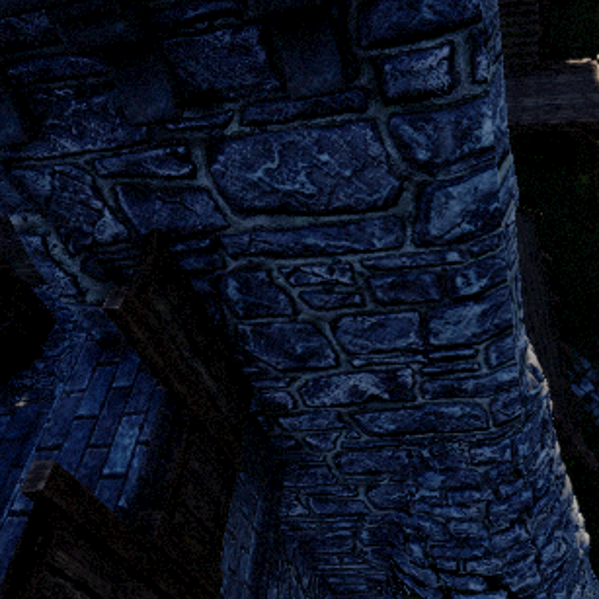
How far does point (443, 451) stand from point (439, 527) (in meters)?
1.49

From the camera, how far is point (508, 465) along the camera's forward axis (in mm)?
6789

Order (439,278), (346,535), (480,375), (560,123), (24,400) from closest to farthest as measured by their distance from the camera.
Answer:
(439,278) < (480,375) < (24,400) < (346,535) < (560,123)

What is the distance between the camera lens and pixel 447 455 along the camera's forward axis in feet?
22.2

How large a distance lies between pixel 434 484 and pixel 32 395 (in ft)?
15.1

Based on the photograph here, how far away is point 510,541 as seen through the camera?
7.83 metres

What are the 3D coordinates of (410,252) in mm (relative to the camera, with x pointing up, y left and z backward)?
(361, -826, -4505)

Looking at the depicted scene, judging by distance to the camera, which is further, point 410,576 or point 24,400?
point 410,576

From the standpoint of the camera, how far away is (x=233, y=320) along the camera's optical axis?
5.40 m

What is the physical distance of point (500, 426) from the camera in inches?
248

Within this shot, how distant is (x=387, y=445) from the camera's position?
267 inches

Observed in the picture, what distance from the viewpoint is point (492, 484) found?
7.06 metres

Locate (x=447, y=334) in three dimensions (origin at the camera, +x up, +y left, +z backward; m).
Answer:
(-0.26, -1.25, -5.21)

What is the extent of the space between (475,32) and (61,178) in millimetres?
2897

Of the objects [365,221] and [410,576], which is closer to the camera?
[365,221]

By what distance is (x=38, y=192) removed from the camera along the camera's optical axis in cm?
448

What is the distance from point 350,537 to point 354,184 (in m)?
6.10

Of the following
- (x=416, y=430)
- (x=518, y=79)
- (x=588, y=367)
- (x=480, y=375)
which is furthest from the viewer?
(x=518, y=79)

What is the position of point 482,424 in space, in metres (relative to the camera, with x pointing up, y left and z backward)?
(-1.17, -1.82, -6.26)

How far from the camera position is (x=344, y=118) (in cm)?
366

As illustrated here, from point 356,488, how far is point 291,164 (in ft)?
15.7

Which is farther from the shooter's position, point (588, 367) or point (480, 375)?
point (588, 367)

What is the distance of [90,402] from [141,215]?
163cm
